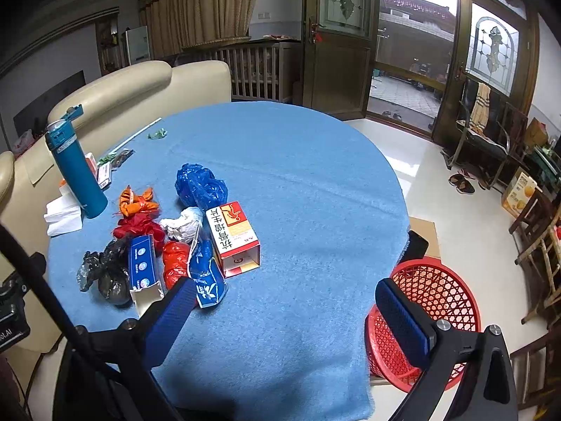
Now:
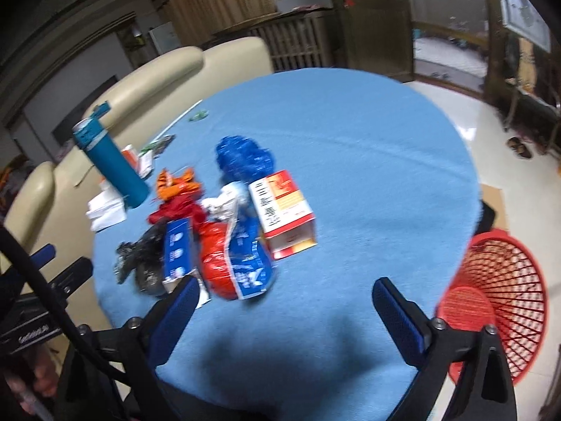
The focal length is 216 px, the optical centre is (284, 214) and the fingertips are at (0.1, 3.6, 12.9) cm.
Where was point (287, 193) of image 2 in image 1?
[238, 222]
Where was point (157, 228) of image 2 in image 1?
[124, 242]
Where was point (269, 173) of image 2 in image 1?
[223, 202]
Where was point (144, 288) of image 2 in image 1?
[108, 297]
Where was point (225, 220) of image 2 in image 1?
[181, 240]
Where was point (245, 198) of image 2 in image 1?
[201, 223]
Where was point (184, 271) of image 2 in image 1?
[148, 282]
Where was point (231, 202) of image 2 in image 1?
[189, 225]
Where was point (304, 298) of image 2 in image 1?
[250, 310]
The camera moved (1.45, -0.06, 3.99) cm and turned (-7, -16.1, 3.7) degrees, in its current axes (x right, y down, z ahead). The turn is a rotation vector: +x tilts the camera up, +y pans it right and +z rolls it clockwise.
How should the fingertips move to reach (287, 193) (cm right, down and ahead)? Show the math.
Match in image 1: (238, 222)
Lens distortion: too large to triangulate
Depth ≈ 21.4 cm
Right of the camera = (x − centre x) × depth ÷ focal length = (287 − 284) × 21.4 ÷ 216 = 0.3 cm
Down from the camera = (y − centre y) × depth ÷ focal length = (193 − 214) × 21.4 ÷ 216 = -2.1 cm
Offset = (right, down, depth) − fingertips = (0.3, -2.1, 21.4) − (0.1, 3.6, 12.9) = (0.2, -5.7, 8.5) cm
If I closed now, would that point be between the fingertips? no
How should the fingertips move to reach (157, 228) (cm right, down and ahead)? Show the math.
Match in image 1: (124, 242)
Lens distortion: too large to triangulate
Depth ≈ 21.5 cm
Right of the camera ≈ -14.5 cm
Down from the camera ≈ 1.6 cm
Offset = (right, down, depth) − fingertips = (-14.5, 1.6, 21.5) − (0.1, 3.6, 12.9) = (-14.6, -2.0, 8.6) cm
If I closed now, would that point be between the fingertips? no
